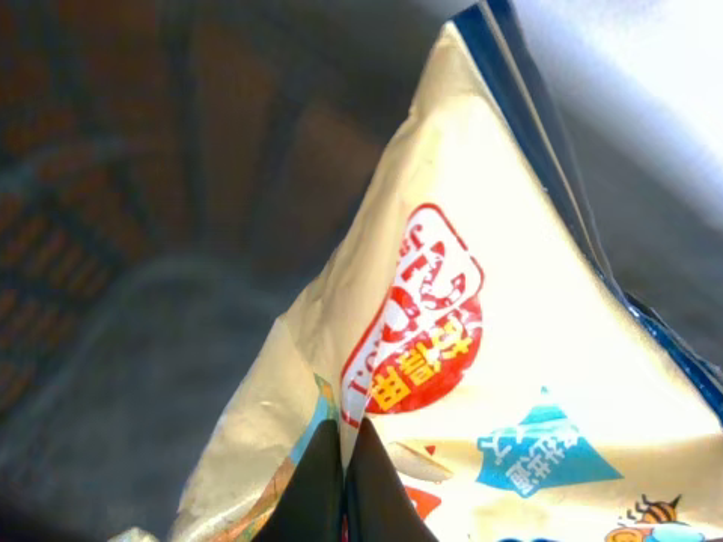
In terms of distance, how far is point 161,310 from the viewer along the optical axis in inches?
12.13

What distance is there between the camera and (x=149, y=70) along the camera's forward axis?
0.347m

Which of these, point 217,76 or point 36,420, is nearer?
point 36,420

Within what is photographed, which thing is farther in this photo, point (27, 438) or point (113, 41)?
point (113, 41)

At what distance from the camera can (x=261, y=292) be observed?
325mm

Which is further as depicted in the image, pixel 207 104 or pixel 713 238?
pixel 713 238

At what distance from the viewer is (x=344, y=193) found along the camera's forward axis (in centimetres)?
36.6

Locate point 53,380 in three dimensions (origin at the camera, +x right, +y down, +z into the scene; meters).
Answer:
(-0.185, 0.066, 0.287)

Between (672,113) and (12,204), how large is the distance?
1.549 ft

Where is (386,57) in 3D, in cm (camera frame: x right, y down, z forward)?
(2.0, -17.2, 39.4)

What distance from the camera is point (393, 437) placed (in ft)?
0.536

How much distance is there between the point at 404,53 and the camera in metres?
0.393

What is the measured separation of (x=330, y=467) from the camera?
2.96 inches

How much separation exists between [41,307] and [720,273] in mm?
545

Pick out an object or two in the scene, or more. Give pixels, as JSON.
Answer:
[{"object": "cream snack bag", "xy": [499, 362]}]

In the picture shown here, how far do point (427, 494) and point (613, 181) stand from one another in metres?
0.363

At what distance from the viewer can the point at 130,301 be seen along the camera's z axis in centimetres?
30.5

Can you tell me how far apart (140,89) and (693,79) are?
15.33 inches
